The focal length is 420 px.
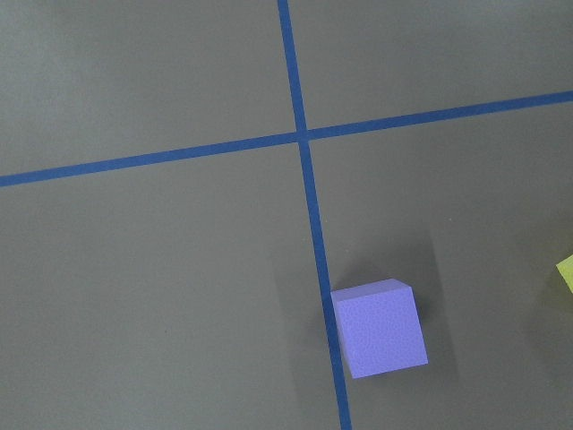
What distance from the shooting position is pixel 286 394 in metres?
0.391

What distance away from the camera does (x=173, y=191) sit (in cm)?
40.1

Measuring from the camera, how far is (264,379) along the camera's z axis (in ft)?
1.286

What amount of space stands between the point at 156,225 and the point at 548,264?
0.377 meters

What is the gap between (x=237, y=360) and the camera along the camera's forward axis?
1.289 feet

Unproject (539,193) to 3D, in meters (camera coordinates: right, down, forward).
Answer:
(0.244, -0.022, 0.400)

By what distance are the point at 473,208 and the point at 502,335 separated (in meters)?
0.123

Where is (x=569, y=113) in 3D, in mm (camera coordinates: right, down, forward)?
(277, -101, 404)

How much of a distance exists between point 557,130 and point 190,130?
1.171 ft

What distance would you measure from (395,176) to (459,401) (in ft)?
0.723

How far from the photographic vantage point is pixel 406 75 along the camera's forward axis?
0.407 meters

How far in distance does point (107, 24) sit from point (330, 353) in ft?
1.271

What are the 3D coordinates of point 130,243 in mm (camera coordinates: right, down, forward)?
(-150, 25, 399)

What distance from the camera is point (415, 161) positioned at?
0.402m

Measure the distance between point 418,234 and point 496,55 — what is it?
193mm

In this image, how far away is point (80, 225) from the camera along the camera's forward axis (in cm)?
40.0

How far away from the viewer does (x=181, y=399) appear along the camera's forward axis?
15.42 inches

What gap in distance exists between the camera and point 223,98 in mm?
406
